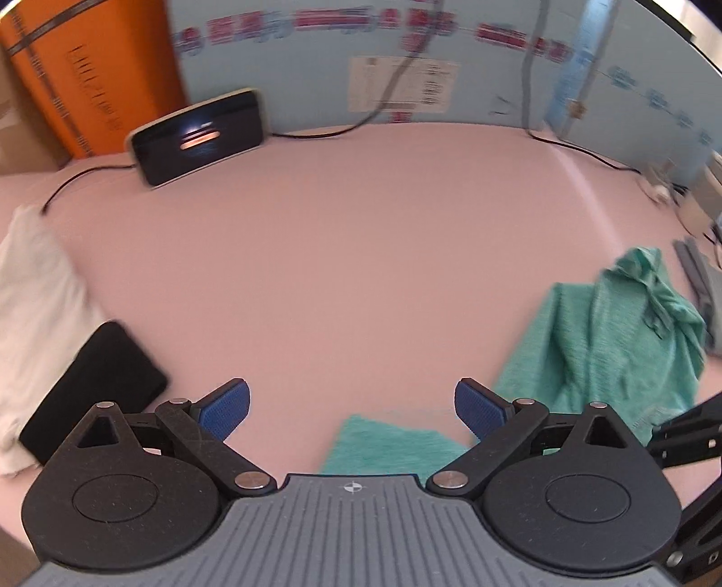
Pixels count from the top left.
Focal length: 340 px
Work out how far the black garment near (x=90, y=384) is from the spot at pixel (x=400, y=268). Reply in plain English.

Between the black garment near (x=90, y=384) and the spot at pixel (x=400, y=268), the distance is 253 mm.

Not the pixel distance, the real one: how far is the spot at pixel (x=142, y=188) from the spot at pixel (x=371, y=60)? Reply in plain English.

A straight line from the spot at pixel (x=142, y=188) to the spot at pixel (x=371, y=60) would be 290 mm long.

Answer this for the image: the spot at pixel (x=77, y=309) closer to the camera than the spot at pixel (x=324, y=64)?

yes

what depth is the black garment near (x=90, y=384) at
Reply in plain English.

From the viewpoint of this photo, the black garment near (x=90, y=384) is 181 mm away.

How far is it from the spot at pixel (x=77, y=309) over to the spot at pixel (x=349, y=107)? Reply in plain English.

The distance separating the spot at pixel (x=77, y=309) and the spot at pixel (x=349, y=107) is roughly 354 mm.

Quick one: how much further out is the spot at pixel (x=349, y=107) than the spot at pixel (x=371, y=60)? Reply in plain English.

Subtracting the depth of the spot at pixel (x=371, y=60) from that of the spot at pixel (x=349, y=107) gives 51 mm.

